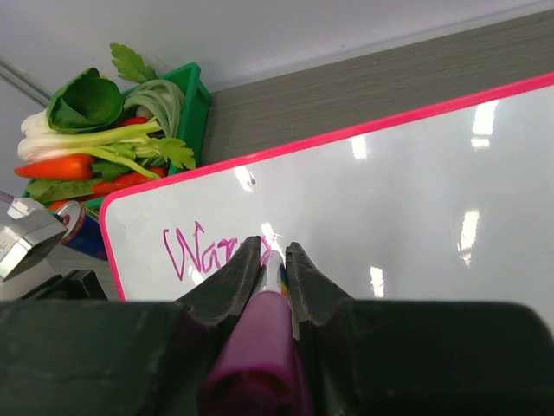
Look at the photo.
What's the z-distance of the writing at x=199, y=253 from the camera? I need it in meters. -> 0.240 m
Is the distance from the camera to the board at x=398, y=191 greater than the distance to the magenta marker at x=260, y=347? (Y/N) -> Y
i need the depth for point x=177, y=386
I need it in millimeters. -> 43 mm
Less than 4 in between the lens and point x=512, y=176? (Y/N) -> N
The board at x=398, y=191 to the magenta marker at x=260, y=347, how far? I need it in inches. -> 5.6 in
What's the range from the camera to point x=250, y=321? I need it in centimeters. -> 7.2 cm
